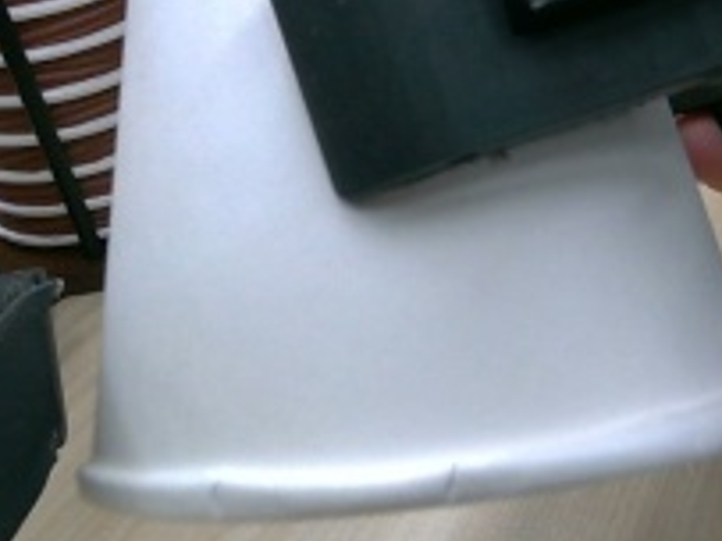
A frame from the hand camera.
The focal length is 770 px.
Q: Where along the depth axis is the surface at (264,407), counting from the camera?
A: The surface at (264,407) sits about 6.1 cm away.
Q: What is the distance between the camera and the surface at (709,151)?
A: It's 11.5 cm away.
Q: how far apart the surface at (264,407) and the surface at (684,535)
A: About 16.6 cm, straight-line.
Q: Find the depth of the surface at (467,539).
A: I'd say 19.7 cm.
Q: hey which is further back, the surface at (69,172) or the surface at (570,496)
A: The surface at (69,172), by depth.
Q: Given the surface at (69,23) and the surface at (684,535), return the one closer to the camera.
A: the surface at (684,535)
